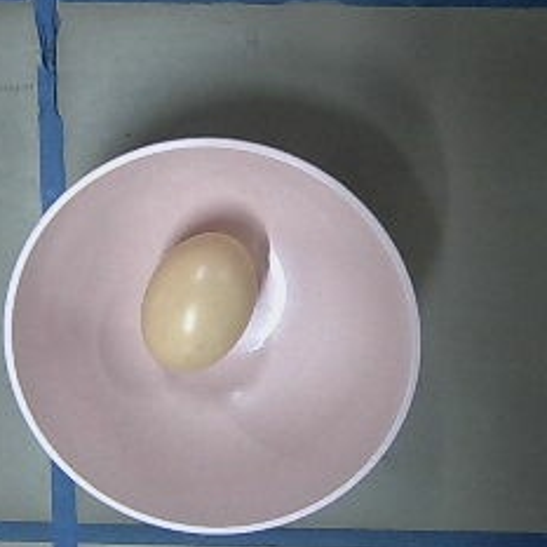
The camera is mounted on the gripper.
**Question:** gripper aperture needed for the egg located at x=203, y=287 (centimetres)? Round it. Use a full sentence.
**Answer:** A gripper closing on the egg located at x=203, y=287 needs an opening of about 4 cm.

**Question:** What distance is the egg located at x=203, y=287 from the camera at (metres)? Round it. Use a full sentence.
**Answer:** Along the camera's viewing axis, the egg located at x=203, y=287 is 0.43 m out.

